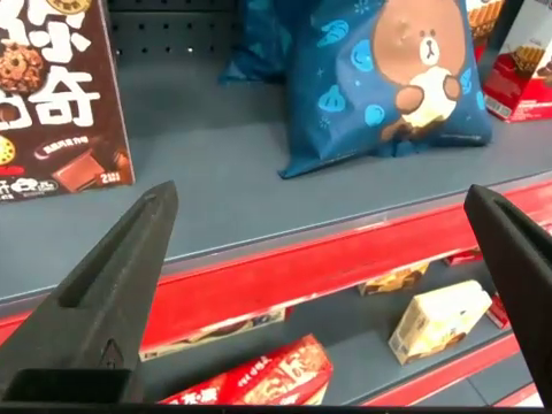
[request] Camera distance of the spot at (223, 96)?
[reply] Along the camera's viewing axis, the spot at (223, 96) is 39.7 cm out.
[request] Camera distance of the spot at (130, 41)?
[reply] Along the camera's viewing axis, the spot at (130, 41) is 44.0 cm out.
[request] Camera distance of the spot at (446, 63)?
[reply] Along the camera's viewing axis, the spot at (446, 63) is 29.1 cm out.
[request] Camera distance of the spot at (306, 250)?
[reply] Along the camera's viewing axis, the spot at (306, 250) is 24.1 cm out.
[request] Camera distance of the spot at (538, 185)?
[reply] Along the camera's viewing axis, the spot at (538, 185) is 32.1 cm out.
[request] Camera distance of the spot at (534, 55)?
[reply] Along the camera's viewing axis, the spot at (534, 55) is 36.1 cm out.
